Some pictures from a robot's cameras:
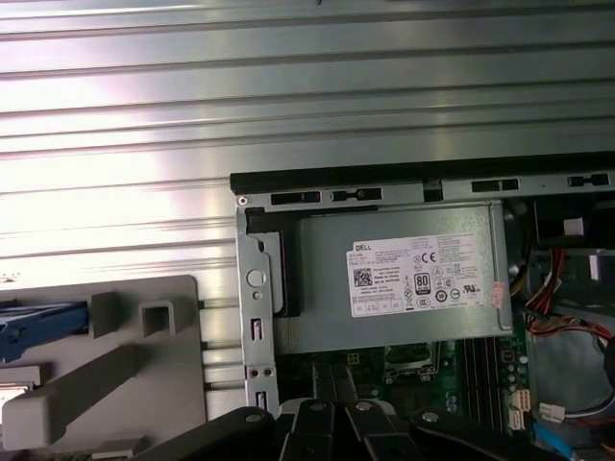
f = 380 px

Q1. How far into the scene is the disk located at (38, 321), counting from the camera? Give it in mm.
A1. The disk located at (38, 321) sits about 264 millimeters away.

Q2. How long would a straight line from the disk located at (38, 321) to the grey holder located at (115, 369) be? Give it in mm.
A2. Estimated: 83 millimeters.

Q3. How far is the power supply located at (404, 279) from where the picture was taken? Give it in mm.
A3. About 218 millimeters.

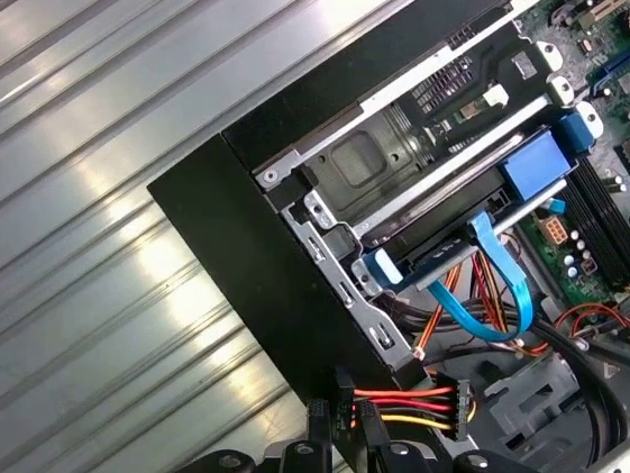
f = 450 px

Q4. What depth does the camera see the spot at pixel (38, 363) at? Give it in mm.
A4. The camera is 339 millimeters from the spot at pixel (38, 363).

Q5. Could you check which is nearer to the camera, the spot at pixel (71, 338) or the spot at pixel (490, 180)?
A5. That would be the spot at pixel (490, 180).

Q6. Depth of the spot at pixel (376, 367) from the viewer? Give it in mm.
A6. Maybe 178 millimeters.

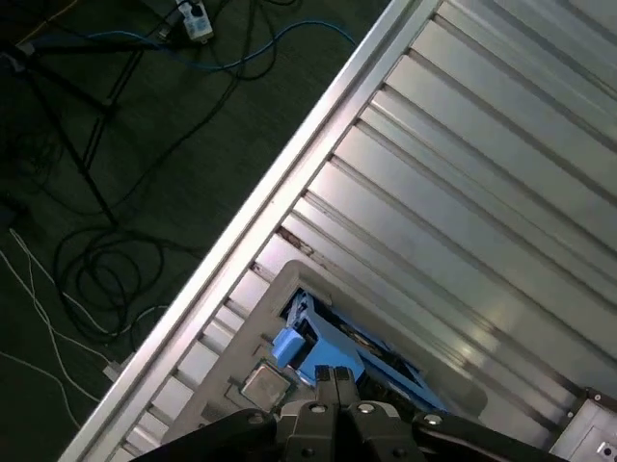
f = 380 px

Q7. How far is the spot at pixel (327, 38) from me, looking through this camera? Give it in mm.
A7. I'd estimate 1184 millimeters.

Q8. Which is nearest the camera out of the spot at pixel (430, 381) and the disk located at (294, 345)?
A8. The disk located at (294, 345) is in front.

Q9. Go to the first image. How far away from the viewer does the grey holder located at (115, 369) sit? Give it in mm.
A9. Roughly 322 millimeters from the viewpoint.

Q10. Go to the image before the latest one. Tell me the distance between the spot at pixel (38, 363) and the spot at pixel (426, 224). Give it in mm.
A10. Roughly 316 millimeters.

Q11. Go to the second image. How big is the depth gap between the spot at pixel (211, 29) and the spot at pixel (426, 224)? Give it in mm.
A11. Looks like 142 millimeters.

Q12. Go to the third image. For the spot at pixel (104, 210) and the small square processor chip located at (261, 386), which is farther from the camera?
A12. Looks like the spot at pixel (104, 210).

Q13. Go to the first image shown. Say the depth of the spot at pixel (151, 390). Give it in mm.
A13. It's roughly 360 millimeters from the lens.

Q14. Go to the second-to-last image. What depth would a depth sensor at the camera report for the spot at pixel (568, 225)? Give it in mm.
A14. Somewhere near 344 millimeters.

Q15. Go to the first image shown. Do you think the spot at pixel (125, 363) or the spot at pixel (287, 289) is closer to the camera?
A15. The closer one is the spot at pixel (287, 289).

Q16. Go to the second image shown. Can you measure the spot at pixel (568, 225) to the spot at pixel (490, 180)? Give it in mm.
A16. Best guess: 187 millimeters.

